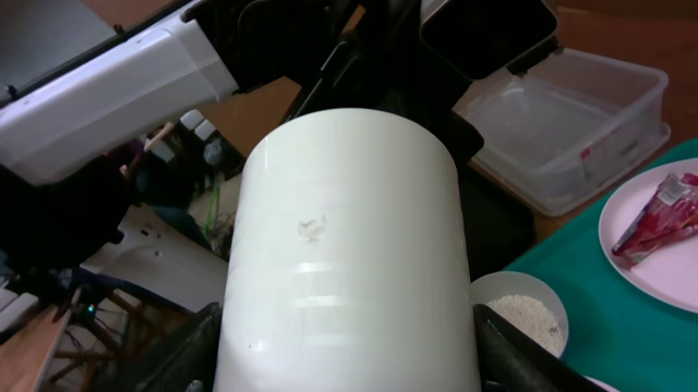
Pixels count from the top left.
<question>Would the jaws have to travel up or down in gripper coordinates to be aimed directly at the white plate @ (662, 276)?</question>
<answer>Down.</answer>
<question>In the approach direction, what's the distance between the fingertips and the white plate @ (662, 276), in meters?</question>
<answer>0.22 meters.</answer>
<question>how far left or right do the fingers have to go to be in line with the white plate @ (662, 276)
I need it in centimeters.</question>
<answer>32 centimeters to the right.</answer>
